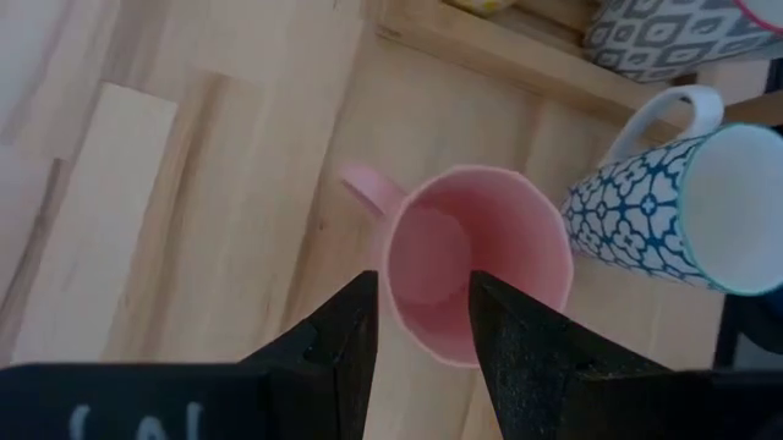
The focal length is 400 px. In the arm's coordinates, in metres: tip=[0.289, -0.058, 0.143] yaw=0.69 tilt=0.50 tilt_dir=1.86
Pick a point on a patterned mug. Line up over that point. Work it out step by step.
Patterned mug: pixel (673, 214)
Spot straight below the gripper: (361, 278)
Gap right in the picture ≈ 0.138 m
Gap up in the picture ≈ 0.032 m
Picture right, in the arm's axes = (cos(yaw), sin(yaw)) = (cos(0.69), sin(0.69)) = (0.771, 0.637)
Picture up, in the arm's axes = (-sin(yaw), cos(yaw)) = (-0.637, 0.771)
Move = gap right × picture right + gap up × picture up = 0.138 × (0.771, 0.637) + 0.032 × (-0.637, 0.771) = (0.086, 0.113) m
New position = tip + move = (0.289, -0.058) + (0.086, 0.113) = (0.375, 0.055) m
Length of the move = √(0.086² + 0.113²) = 0.142 m
Lined up before moving (within 0.02 m)? 0.142 ≥ 0.02, so no
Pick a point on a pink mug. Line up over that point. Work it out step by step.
Pink mug: pixel (477, 221)
Spot straight below the gripper: (361, 278)
Gap right in the picture ≈ 0.068 m
Gap up in the picture ≈ 0.035 m
Picture right, in the arm's axes = (cos(yaw), sin(yaw)) = (cos(0.69), sin(0.69)) = (0.771, 0.637)
Picture up, in the arm's axes = (-sin(yaw), cos(yaw)) = (-0.637, 0.771)
Move = gap right × picture right + gap up × picture up = 0.068 × (0.771, 0.637) + 0.035 × (-0.637, 0.771) = (0.030, 0.070) m
New position = tip + move = (0.289, -0.058) + (0.030, 0.070) = (0.319, 0.012) m
Length of the move = √(0.030² + 0.070²) = 0.076 m
Lined up before moving (within 0.02 m)? 0.076 ≥ 0.02, so no
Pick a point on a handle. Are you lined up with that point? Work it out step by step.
Handle: pixel (702, 95)
Spot straight below the gripper: (361, 278)
Gap right in the picture ≈ 0.166 m
Gap up in the picture ≈ 0.095 m
Picture right, in the arm's axes = (cos(yaw), sin(yaw)) = (cos(0.69), sin(0.69)) = (0.771, 0.637)
Picture up, in the arm's axes = (-sin(yaw), cos(yaw)) = (-0.637, 0.771)
Move = gap right × picture right + gap up × picture up = 0.166 × (0.771, 0.637) + 0.095 × (-0.637, 0.771) = (0.067, 0.179) m
New position = tip + move = (0.289, -0.058) + (0.067, 0.179) = (0.356, 0.121) m
Length of the move = √(0.067² + 0.179²) = 0.191 m
Lined up (within 0.02 m)? 0.191 ≥ 0.02, so no
